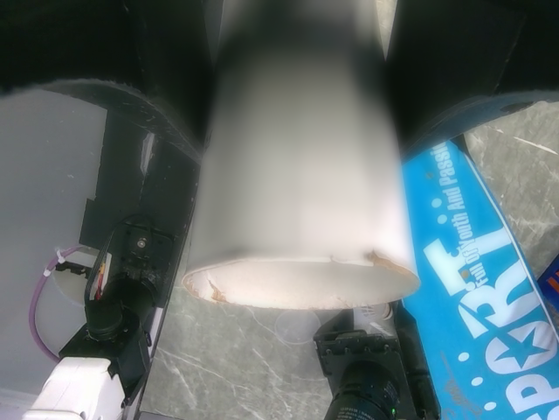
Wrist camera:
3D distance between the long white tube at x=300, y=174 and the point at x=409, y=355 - 0.331 m
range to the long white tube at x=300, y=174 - 0.082 m
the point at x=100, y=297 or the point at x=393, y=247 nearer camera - the point at x=393, y=247
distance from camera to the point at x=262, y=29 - 0.105 m
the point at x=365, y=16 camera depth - 0.112 m
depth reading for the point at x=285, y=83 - 0.094 m
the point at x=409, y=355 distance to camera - 0.345 m
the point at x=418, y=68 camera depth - 0.094 m
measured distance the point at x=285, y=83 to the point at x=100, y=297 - 0.417 m
